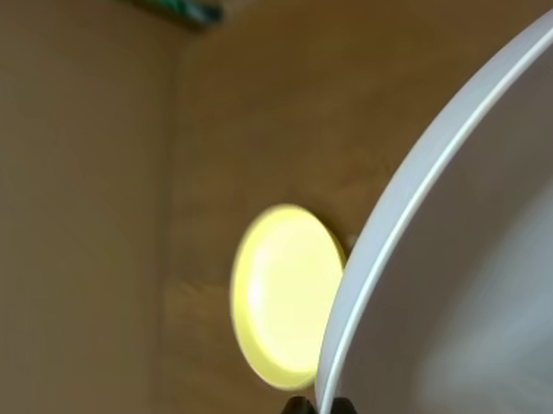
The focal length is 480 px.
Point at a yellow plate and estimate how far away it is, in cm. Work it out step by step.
Location: (290, 258)
Edge pixels: (260, 375), (303, 210)
Size in pixels = √((303 - 260)² + (375 - 210)²) = 171 px
Real size ≈ 18.2 cm
Depth = focal length · real size / size in pixels = 480 · 18.2 / 171 = 51.1 cm
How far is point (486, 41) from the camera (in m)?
0.360
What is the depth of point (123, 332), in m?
0.702
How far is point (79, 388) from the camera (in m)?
0.664
